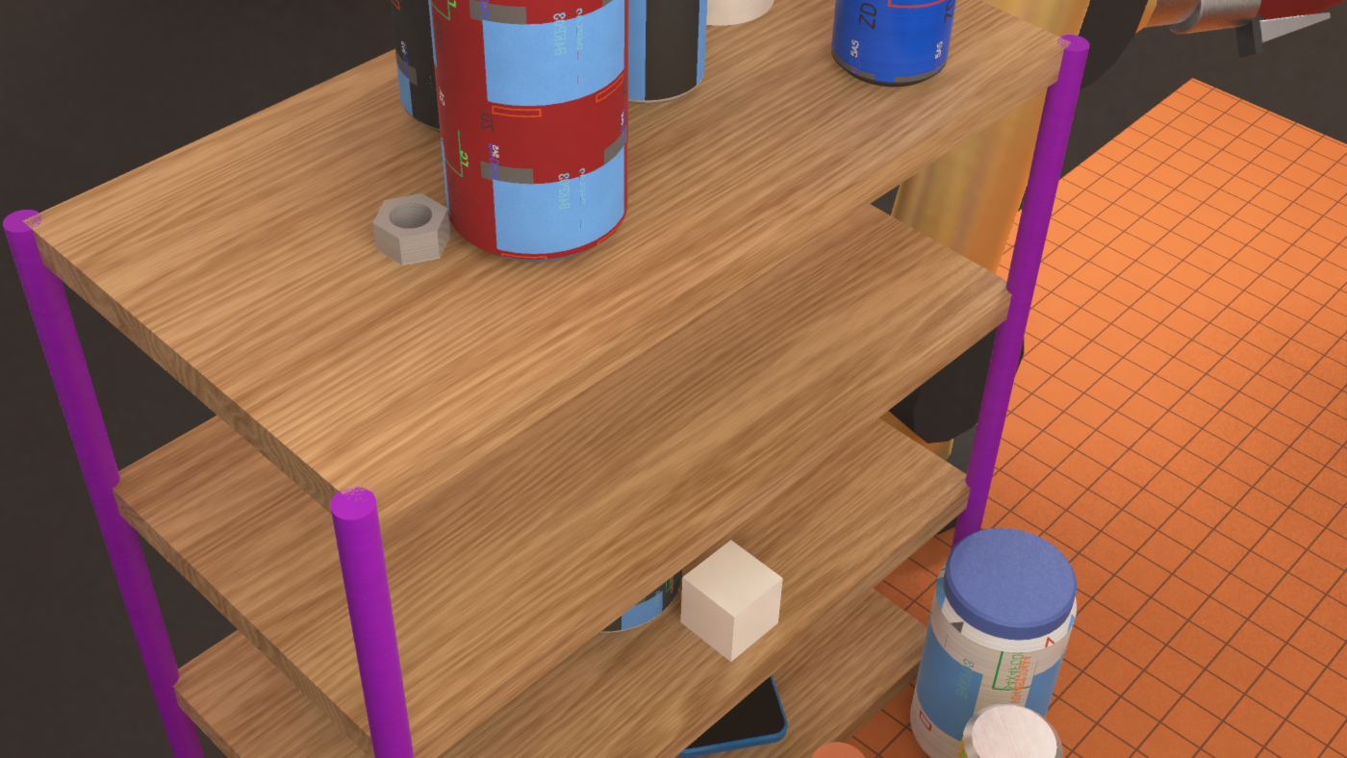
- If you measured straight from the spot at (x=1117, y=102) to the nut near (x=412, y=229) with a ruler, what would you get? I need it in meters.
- Close to 2.341m.
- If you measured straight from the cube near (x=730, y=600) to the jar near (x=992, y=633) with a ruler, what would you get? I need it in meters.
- Close to 0.167m.
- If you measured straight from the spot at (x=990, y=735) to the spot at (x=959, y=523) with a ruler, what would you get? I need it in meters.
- Close to 0.153m.
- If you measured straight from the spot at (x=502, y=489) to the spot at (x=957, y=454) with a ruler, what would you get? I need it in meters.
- Close to 0.503m.
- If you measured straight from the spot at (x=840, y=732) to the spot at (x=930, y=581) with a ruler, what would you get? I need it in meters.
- Close to 0.157m.
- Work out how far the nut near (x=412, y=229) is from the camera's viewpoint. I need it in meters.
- Close to 0.625m.
